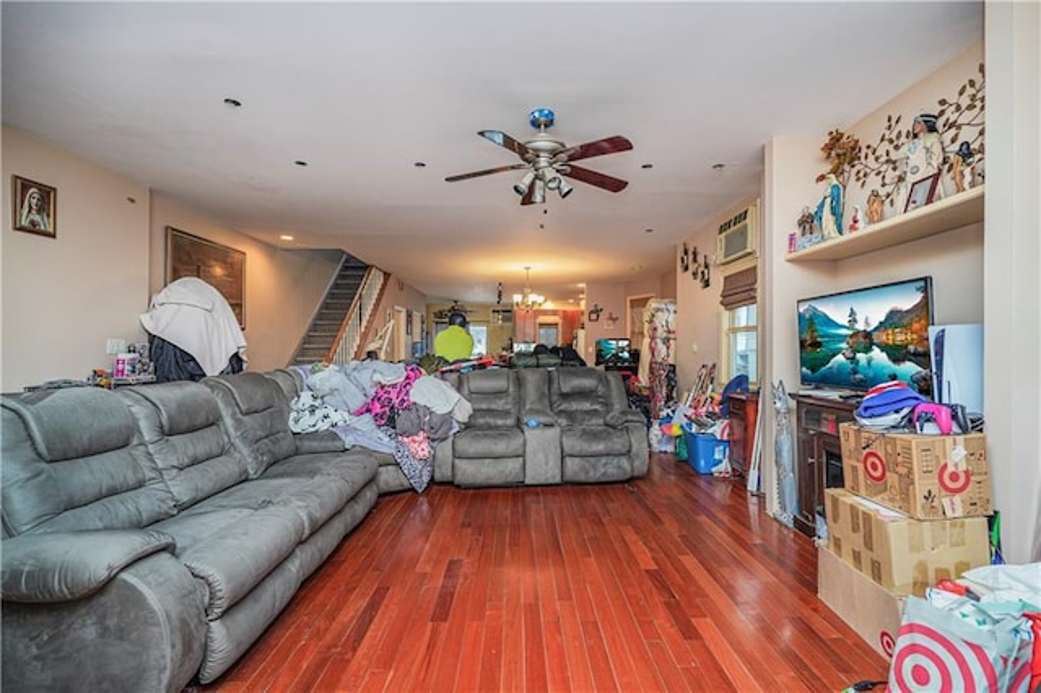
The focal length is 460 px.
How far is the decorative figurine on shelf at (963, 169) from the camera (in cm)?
231.8
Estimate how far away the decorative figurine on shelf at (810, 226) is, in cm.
337.3
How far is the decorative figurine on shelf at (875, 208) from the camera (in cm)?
294.1
